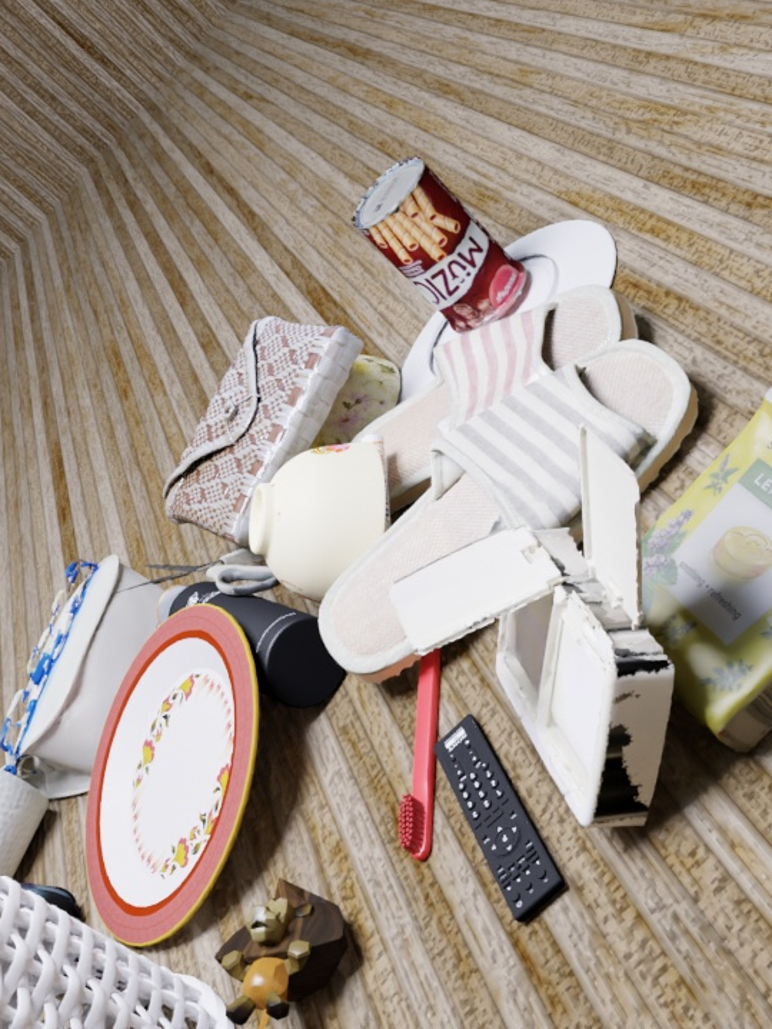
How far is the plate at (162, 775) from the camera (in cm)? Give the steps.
Opposite edges: (211, 604), (131, 947)
Real size across the line of sight ~ 23.9 cm
Apparent size = sqrt((211 - 131)**2 + (947 - 604)**2) = 352 px
Focal length ~ 1310 px
Distance from the camera = focal length * real size / apparent size = 1310 * 23.9 / 352 = 88.9 cm
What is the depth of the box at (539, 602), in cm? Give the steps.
Opposite edges: (426, 565), (641, 826)
Real size across the line of sight ~ 16.0 cm
Apparent size = sqrt((641 - 426)**2 + (826 - 565)**2) = 338 px
Distance from the camera = focal length * real size / apparent size = 1310 * 16.0 / 338 = 62.0 cm
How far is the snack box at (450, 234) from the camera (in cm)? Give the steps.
Opposite edges: (376, 180), (506, 317)
Real size across the line of sight ~ 14.0 cm
Apparent size = sqrt((506 - 376)**2 + (317 - 180)**2) = 189 px
Distance from the camera = focal length * real size / apparent size = 1310 * 14.0 / 189 = 97.0 cm
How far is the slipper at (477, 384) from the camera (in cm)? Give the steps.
Opposite edges: (386, 482), (628, 304)
Real size across the line of sight ~ 20.7 cm
Apparent size = sqrt((628 - 386)**2 + (482 - 304)**2) = 300 px
Distance from the camera = focal length * real size / apparent size = 1310 * 20.7 / 300 = 90.4 cm
